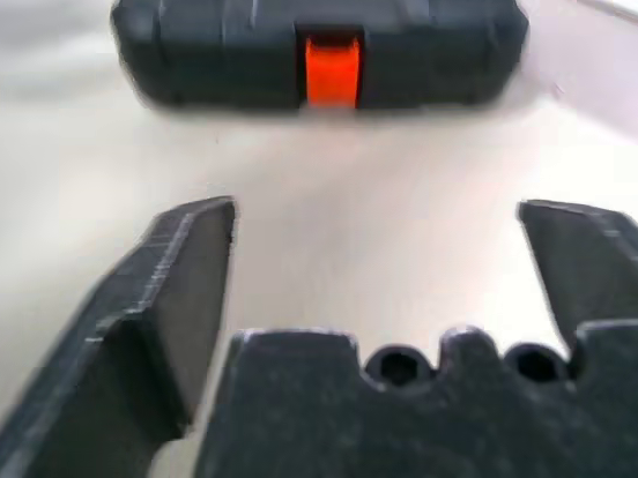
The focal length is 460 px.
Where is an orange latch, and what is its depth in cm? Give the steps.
Pixel: (333, 62)
Endpoints: (332, 44), (332, 106)
Size in pixels = 106 - 44 = 62 px
True size ≈ 3.4 cm
Depth = focal length · true size / size in pixels = 460 · 3.4 / 62 = 25.2 cm
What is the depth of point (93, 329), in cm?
5.8
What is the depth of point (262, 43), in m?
0.229
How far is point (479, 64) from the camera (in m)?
0.250
